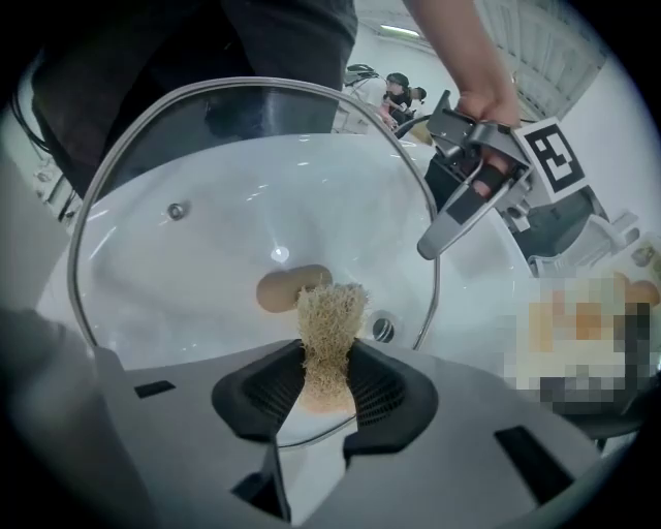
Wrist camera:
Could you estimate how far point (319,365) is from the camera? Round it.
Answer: 0.10 m
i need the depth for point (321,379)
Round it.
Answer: 0.10 m
